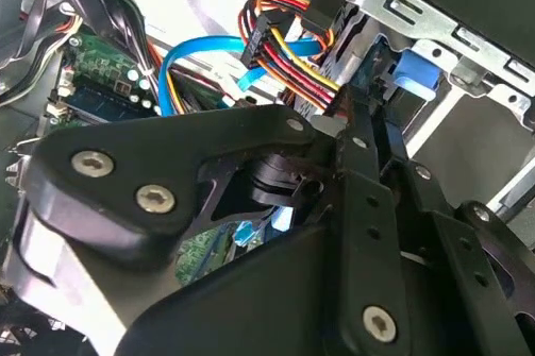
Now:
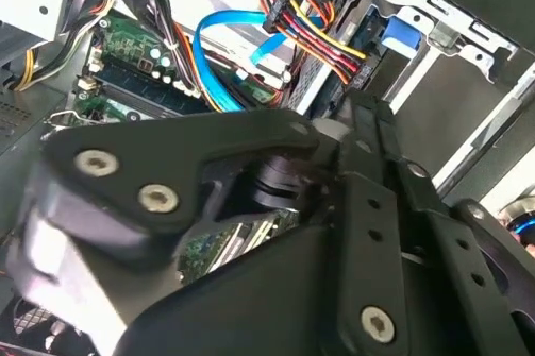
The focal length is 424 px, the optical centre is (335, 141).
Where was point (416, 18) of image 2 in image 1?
[436, 52]
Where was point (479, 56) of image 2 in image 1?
[512, 98]
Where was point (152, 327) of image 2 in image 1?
on the gripper
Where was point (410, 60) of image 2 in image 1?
[426, 101]
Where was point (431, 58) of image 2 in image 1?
[452, 100]
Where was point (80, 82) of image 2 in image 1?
[49, 107]
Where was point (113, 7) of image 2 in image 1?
[83, 25]
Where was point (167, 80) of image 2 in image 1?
[147, 104]
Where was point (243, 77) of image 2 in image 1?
[230, 103]
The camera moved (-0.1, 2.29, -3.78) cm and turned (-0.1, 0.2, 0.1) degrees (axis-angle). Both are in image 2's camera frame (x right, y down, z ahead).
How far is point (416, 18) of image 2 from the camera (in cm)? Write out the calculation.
Same point in image 1: (436, 52)
Lens distortion: small
Corrected for the turn = (436, 52) rotated by (0.1, -0.2, -0.1) degrees = (434, 51)
Disparity in y = 51 - 18 = 33 px
Pixels from centre = 51 - 141 = -90 px
Depth = (focal length * move down - pixels from centre * move ahead) / disparity = (424 * 2.29 - (-90) * (-3.78)) / 33 = (970.96 - 340.2) / 33 = 630.76 / 33 = 19.1 cm
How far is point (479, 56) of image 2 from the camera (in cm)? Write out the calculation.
Same point in image 1: (512, 98)
Lens distortion: small
Corrected for the turn = (512, 98) rotated by (0.1, -0.2, -0.1) degrees = (510, 97)
Disparity in y = 97 - 56 = 41 px
Pixels from centre = 97 - 141 = -44 px
Depth = (focal length * move down - pixels from centre * move ahead) / disparity = (424 * 2.29 - (-44) * (-3.78)) / 41 = (970.96 - 166.32) / 41 = 804.64 / 41 = 19.6 cm
